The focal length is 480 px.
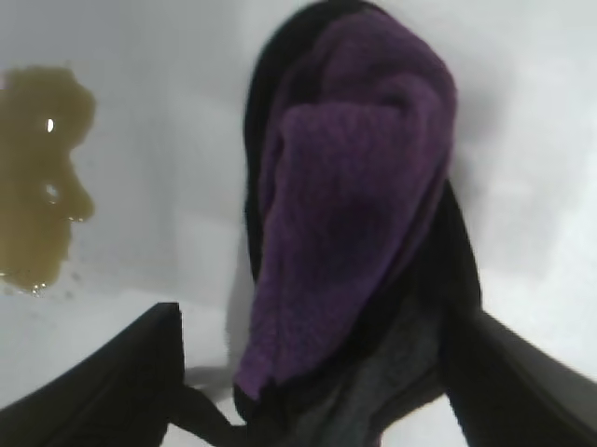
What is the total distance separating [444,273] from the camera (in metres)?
0.128

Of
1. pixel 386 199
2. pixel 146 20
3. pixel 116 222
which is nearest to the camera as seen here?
pixel 386 199

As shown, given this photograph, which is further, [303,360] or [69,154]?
[69,154]

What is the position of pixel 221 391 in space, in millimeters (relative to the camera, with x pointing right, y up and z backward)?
(-28, -62, -165)

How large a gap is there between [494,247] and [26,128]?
0.139 metres

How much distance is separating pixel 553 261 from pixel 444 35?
2.70 inches

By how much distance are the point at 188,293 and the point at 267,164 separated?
5.9 cm

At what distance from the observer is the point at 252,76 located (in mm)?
125

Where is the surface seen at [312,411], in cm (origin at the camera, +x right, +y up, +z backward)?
(0.3, -5.2, -12.4)

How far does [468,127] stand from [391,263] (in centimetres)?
4.2

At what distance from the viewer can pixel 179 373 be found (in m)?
0.118

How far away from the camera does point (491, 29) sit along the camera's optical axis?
0.116m

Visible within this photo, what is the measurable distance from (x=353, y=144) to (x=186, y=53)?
2.25 inches

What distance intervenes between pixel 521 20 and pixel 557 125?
27mm

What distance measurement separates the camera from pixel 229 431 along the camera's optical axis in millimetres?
147

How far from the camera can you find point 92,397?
0.254 ft

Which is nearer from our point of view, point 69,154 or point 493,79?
point 493,79

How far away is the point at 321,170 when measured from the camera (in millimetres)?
101

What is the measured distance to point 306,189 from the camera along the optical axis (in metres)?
0.103

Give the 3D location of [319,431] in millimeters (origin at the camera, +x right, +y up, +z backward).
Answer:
(5, -58, -128)

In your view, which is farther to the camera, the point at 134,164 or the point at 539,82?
the point at 134,164

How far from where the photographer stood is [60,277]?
16.0cm

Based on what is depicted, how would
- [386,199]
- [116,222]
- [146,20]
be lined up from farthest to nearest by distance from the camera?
[116,222] > [146,20] > [386,199]
